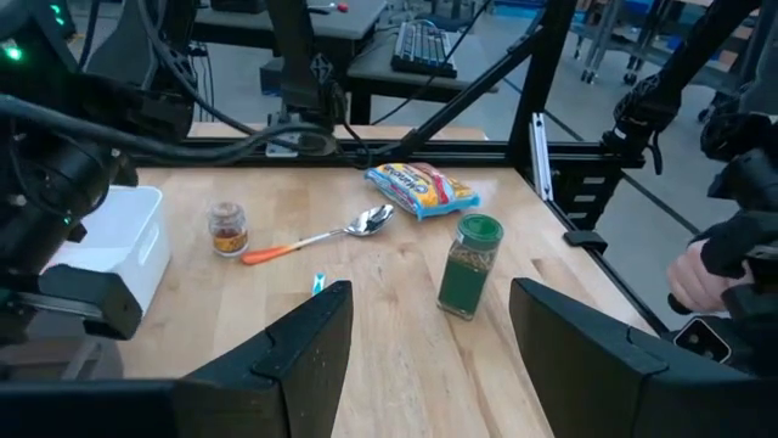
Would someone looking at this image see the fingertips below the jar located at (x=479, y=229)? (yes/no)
Yes.
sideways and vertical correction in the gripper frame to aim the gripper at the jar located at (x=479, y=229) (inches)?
Right 2.8 inches, then down 3.1 inches.
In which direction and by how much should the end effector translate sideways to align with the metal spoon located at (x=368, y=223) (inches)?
Left 1.7 inches.
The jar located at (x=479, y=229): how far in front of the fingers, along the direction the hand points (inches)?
10.0 inches.
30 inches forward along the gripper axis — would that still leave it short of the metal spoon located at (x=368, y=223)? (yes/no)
No.
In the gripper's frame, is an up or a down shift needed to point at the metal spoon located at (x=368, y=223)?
Down.
